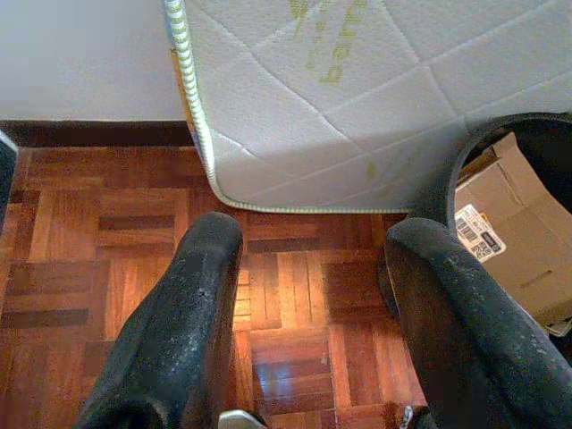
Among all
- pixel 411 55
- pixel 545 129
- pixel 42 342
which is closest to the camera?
pixel 411 55

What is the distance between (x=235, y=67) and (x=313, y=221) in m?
0.40

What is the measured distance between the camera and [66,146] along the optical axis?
670 millimetres

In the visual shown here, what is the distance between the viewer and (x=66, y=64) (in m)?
0.47

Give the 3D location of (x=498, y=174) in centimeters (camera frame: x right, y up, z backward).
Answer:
(27.3, 5.2, -47.4)

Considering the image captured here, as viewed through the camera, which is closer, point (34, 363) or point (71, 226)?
point (34, 363)

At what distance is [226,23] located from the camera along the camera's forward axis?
0.26 m

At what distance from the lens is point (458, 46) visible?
0.30 metres

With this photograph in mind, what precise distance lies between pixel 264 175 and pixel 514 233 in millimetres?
355

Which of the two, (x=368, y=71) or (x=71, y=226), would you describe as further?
(x=71, y=226)

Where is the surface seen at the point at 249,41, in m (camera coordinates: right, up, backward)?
(-0.030, 0.132, -0.278)

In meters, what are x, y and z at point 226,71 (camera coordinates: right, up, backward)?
(-0.053, 0.121, -0.308)

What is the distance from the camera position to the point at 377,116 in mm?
390

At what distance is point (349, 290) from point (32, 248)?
1.792 feet

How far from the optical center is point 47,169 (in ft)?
2.16

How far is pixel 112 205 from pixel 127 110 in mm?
171

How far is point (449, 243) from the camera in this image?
0.08 meters

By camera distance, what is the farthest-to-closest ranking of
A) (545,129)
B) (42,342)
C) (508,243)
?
(42,342), (508,243), (545,129)

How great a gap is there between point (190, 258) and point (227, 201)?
21.32 inches

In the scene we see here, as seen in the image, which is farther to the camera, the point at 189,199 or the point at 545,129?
the point at 189,199

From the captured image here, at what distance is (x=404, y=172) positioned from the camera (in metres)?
0.53

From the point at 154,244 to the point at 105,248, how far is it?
0.270 feet

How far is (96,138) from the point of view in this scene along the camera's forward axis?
65.8 centimetres
